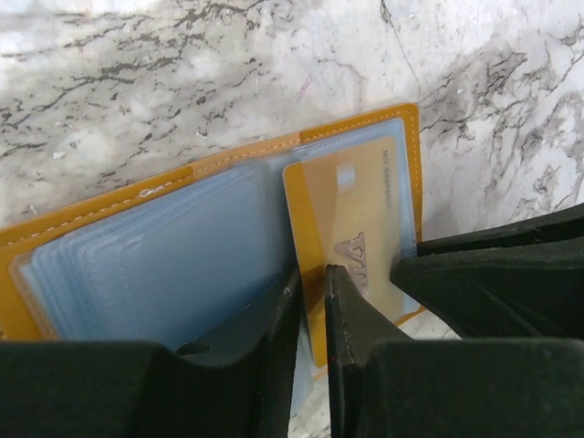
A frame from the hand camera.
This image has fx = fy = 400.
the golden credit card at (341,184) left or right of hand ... right
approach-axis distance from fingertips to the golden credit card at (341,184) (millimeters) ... 24
